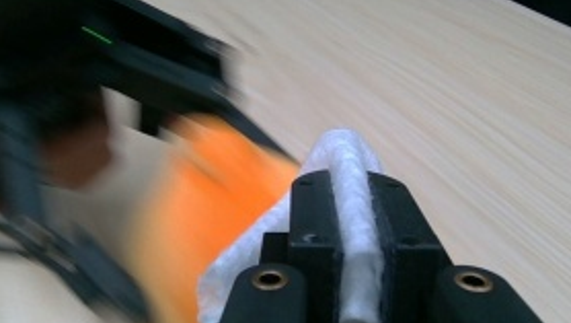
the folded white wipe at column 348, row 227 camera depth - 3.4 inches
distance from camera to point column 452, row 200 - 11.4 inches
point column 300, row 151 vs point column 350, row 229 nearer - Point column 350, row 229
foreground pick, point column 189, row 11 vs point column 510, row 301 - Point column 510, row 301
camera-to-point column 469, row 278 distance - 2.7 inches
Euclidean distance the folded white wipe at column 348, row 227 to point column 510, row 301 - 1.3 inches
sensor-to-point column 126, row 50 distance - 6.7 inches
